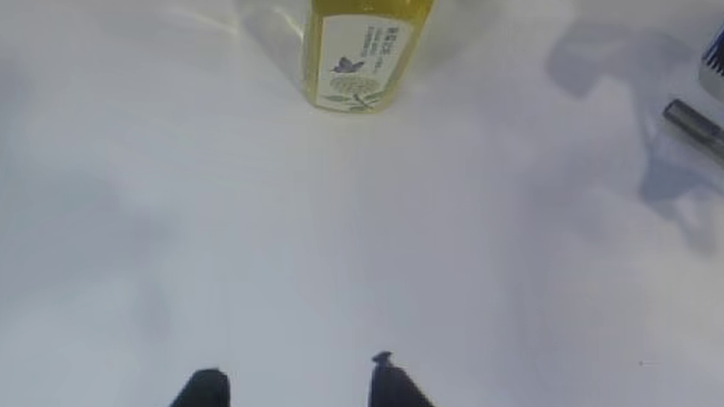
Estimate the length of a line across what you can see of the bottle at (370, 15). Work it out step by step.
Physical span ≈ 5.5 cm
Edges: (311, 10), (424, 21)
Span in the image = √((424 - 311)² + (21 - 10)²) = 114 px
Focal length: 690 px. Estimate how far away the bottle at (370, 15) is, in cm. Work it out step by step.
Depth = focal length · physical span / span in the image = 690 · 5.5 / 114 = 33.3 cm
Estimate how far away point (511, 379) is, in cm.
41.9
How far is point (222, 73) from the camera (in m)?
0.454
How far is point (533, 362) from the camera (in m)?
0.421
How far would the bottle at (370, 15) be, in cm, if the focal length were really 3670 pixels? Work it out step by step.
Depth = focal length · physical span / span in the image = 3670 · 5.5 / 114 = 177.1 cm
